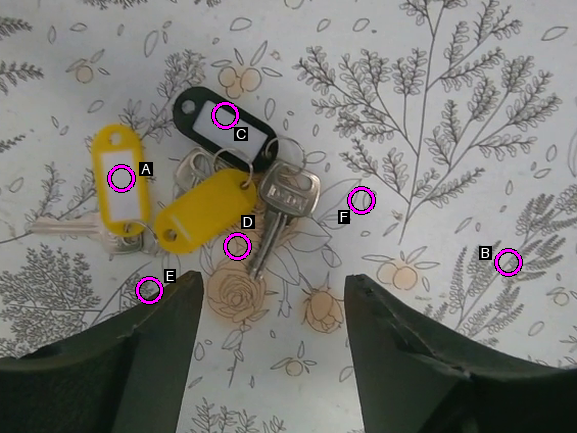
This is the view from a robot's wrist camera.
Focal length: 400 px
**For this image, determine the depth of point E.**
7in

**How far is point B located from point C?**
5in

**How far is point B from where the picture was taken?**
7in

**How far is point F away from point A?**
4in

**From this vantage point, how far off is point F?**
7in

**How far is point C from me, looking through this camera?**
7in

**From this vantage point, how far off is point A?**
7in

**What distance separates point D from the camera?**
7in

